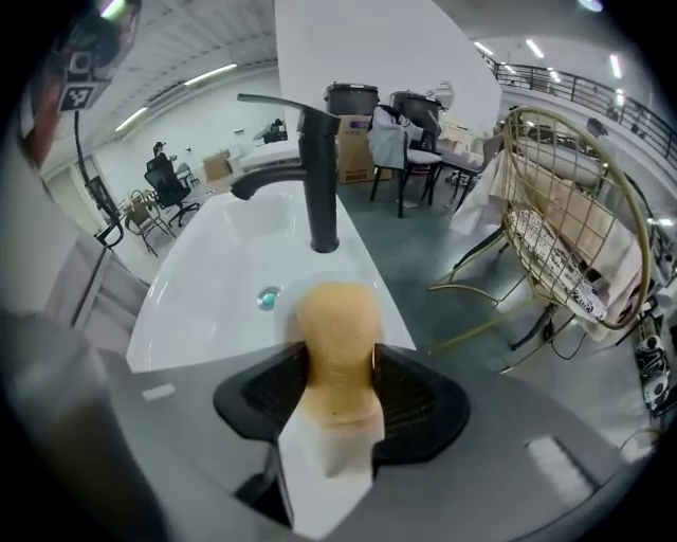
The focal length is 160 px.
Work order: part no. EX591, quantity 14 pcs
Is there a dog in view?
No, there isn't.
How far into the scene is the black faucet located at (317, 169), counting from the camera (cm)? No need to be exact. Write numbers in words.
Sixteen centimetres.
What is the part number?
EX591
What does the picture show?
A gripper holds a tan object over a white sink in a large room with chairs and other furniture.
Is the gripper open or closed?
Closed around a tan object.
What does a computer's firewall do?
It filters network traffic to block unwanted connections.
